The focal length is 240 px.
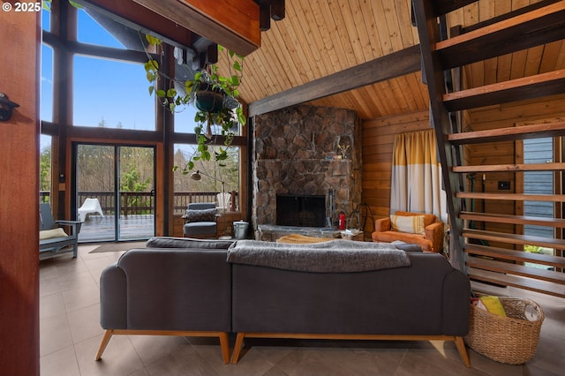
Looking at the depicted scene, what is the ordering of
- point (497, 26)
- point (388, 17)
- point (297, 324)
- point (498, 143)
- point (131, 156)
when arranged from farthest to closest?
point (131, 156) > point (498, 143) > point (388, 17) > point (297, 324) > point (497, 26)

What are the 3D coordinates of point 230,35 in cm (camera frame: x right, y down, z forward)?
(-26, -76, 122)

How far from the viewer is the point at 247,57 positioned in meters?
4.16

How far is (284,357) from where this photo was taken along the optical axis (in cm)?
162

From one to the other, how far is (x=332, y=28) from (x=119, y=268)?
11.8 feet

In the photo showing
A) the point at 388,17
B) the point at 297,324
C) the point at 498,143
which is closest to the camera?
the point at 297,324

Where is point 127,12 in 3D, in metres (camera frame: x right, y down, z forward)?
(-0.77, -0.87, 1.22)

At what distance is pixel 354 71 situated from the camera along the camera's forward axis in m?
3.46

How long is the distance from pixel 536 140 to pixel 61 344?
5923 mm

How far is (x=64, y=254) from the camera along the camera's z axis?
3918mm

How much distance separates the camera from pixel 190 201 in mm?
5543

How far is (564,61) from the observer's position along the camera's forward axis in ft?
9.84

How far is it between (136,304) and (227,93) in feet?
5.20

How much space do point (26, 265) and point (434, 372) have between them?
2.05 meters

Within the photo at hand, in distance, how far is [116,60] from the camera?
16.1ft

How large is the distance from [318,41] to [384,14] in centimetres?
88

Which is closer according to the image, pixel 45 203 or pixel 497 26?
pixel 497 26

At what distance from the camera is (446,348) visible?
1730mm

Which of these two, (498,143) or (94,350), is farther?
(498,143)

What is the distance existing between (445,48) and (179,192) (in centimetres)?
528

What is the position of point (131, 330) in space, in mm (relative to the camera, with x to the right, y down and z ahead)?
(-950, 900, 1544)

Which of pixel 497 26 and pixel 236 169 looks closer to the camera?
pixel 497 26

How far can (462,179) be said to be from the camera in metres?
2.06
